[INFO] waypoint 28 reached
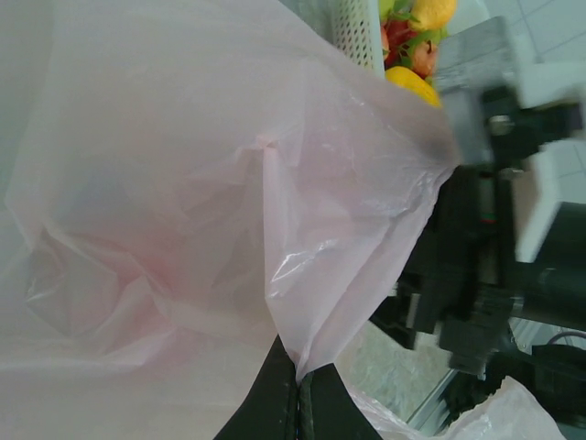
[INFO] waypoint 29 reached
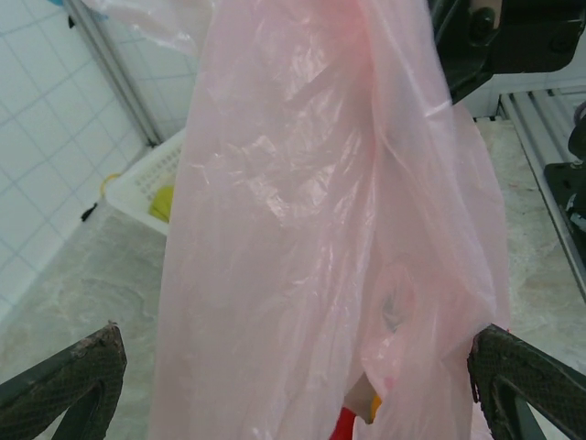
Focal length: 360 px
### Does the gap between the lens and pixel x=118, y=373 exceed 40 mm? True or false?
True.

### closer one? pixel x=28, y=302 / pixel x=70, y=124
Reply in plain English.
The closer one is pixel x=28, y=302.

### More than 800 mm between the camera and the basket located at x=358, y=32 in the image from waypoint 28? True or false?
False.

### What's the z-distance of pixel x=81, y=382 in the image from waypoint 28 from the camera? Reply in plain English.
Roughly 243 mm from the viewpoint.

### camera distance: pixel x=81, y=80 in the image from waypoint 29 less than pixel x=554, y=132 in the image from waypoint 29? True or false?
False.

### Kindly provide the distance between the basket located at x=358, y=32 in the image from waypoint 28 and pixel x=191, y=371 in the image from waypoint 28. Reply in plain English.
Approximately 366 mm.

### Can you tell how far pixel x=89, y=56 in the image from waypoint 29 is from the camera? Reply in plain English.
Looks like 688 mm.

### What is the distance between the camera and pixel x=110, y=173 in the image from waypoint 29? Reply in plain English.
Close to 739 mm.

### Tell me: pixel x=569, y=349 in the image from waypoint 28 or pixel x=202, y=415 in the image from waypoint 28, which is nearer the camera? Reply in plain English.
It's pixel x=202, y=415 in the image from waypoint 28.

